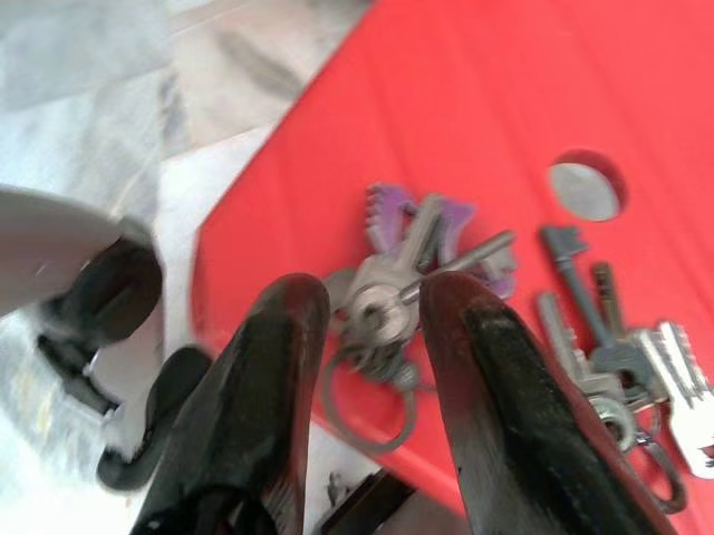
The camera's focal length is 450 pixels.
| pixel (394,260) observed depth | 16.0 centimetres. |
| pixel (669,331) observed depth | 15.9 centimetres. |
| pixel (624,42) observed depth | 21.0 centimetres. |
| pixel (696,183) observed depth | 18.2 centimetres. |
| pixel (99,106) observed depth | 78.4 centimetres. |
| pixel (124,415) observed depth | 43.9 centimetres. |
